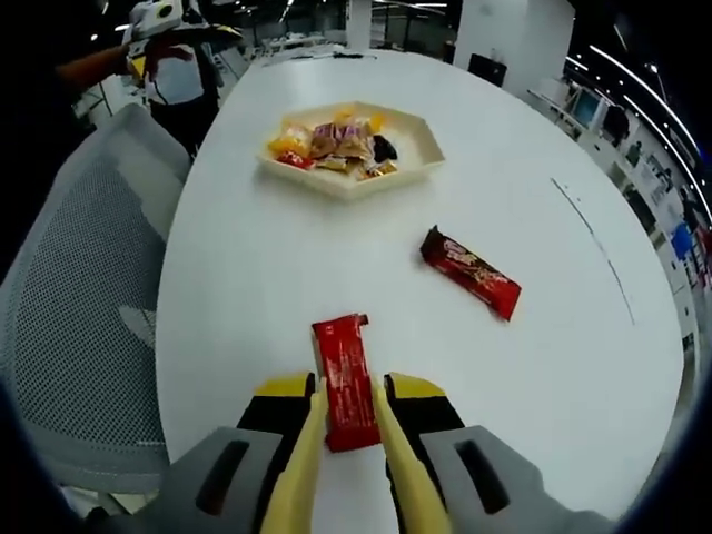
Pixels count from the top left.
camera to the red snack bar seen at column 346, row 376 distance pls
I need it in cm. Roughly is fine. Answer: 13
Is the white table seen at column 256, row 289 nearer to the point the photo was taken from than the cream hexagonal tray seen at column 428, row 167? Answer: Yes.
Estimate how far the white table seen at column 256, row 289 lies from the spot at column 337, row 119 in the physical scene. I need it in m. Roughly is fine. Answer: 0.26
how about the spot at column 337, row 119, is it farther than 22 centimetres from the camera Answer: Yes.
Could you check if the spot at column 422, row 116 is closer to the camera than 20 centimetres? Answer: No.
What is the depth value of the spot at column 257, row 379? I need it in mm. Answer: 136
